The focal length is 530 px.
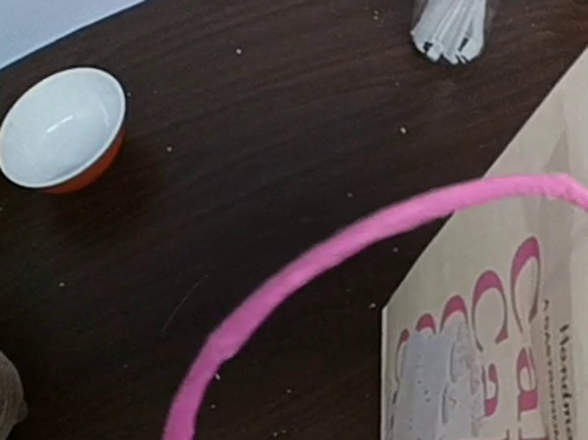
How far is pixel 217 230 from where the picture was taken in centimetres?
41.5

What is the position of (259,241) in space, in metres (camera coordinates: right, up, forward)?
(-0.027, -0.016, 0.408)

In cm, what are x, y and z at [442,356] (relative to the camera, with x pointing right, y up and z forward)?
(5.8, -5.3, 19.8)

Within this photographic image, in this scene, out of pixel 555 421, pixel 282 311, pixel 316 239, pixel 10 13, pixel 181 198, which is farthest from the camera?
pixel 10 13

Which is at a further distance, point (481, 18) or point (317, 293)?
point (481, 18)

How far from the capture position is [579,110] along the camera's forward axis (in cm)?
12.4

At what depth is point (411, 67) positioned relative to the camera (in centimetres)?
48.0

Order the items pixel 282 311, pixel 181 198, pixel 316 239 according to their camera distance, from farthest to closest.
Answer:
pixel 181 198
pixel 316 239
pixel 282 311

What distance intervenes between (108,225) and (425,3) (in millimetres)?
329

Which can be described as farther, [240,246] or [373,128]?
[373,128]

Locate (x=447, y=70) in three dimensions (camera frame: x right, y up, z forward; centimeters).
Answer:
(14.0, 14.4, 47.6)

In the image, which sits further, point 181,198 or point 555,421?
point 181,198

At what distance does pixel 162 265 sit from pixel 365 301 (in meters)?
0.16

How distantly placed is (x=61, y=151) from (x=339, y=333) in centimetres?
28.7

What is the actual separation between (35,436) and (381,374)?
0.27 metres

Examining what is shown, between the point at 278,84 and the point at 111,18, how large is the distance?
22.4 cm

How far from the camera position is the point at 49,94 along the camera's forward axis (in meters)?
0.43

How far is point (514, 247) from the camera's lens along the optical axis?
14.5 centimetres

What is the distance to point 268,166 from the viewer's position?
43.8cm

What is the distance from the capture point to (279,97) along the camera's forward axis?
18.54 inches

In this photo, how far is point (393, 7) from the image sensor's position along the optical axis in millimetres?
521

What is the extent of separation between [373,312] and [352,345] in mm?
29

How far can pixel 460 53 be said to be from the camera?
0.47 metres
